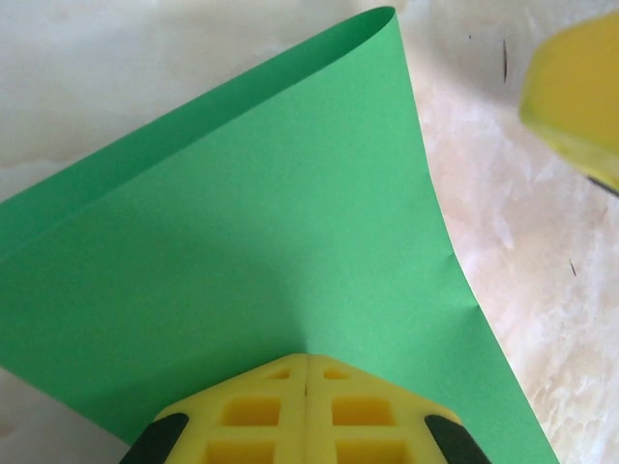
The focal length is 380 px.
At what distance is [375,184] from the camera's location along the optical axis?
97mm

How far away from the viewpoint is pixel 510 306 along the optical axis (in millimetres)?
145

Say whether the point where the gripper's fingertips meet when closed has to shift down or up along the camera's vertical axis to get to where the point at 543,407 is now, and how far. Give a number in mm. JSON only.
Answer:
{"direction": "down", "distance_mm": 44}

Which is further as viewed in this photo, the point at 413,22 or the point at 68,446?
the point at 413,22

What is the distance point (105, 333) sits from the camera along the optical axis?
67 millimetres

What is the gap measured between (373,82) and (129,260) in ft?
0.225

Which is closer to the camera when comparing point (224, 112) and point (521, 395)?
point (224, 112)

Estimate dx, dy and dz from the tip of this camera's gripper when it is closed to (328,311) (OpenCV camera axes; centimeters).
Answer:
(0.5, -1.5, 0.0)

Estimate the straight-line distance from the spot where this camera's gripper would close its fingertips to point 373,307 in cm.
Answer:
2.5

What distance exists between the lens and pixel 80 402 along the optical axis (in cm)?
6.7

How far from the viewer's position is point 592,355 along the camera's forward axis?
19.6 centimetres

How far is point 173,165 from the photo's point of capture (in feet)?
0.228

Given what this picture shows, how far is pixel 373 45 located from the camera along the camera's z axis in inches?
3.57

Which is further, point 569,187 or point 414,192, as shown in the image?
point 569,187

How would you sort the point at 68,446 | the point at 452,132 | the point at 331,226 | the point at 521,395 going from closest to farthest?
the point at 68,446
the point at 331,226
the point at 452,132
the point at 521,395

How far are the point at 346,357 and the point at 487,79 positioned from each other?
3.81 inches

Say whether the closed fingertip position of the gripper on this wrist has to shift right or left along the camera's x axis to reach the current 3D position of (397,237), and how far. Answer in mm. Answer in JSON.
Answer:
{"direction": "right", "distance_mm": 25}

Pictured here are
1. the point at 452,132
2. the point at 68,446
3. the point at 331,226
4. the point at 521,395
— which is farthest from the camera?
the point at 521,395

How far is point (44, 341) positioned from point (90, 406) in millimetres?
15

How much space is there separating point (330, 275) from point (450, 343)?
0.192 ft

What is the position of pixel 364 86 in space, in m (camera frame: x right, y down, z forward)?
(0.015, -0.036, 0.091)

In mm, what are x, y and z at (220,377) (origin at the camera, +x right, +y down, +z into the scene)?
(-18, 30, 81)

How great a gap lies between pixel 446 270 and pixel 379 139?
0.160 ft

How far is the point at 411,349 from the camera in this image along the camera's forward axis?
114 millimetres

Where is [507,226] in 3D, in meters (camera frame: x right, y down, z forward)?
(0.074, -0.003, 0.137)

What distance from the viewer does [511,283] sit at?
14.3cm
